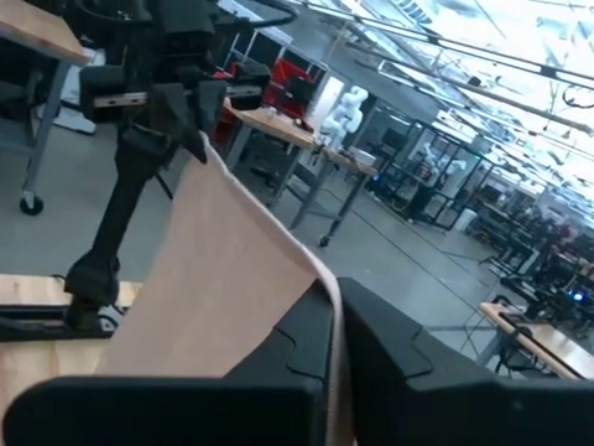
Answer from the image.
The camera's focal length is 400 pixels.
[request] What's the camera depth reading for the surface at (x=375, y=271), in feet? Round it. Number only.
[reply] 14
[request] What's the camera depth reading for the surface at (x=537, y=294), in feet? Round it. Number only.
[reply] 9
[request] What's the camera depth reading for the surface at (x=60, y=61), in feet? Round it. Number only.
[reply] 7
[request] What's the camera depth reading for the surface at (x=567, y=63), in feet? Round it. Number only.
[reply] 13
